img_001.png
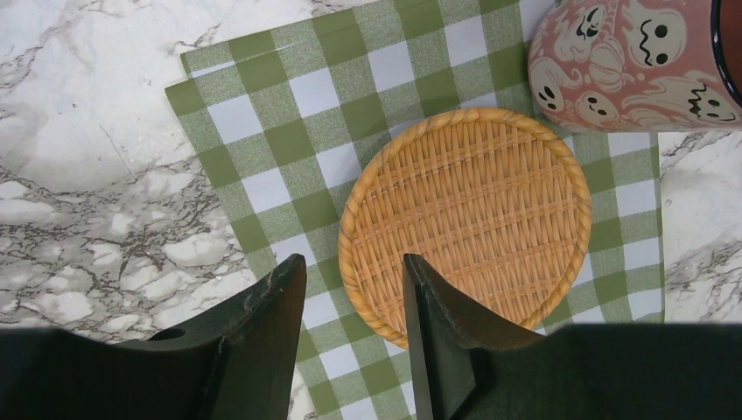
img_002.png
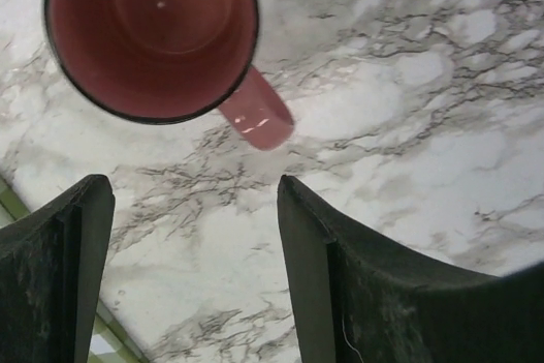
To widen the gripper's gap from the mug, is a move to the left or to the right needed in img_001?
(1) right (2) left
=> (2) left
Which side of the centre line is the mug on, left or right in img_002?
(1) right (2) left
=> (2) left
